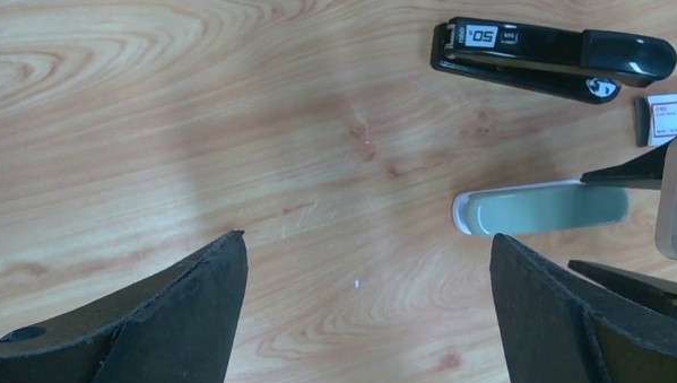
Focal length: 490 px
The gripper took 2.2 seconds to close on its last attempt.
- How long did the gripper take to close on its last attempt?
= 2.2 seconds.
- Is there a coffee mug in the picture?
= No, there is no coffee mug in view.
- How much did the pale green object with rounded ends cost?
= Can't tell from the photo.
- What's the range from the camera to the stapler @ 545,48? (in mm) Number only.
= 297
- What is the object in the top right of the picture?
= A black stapler.
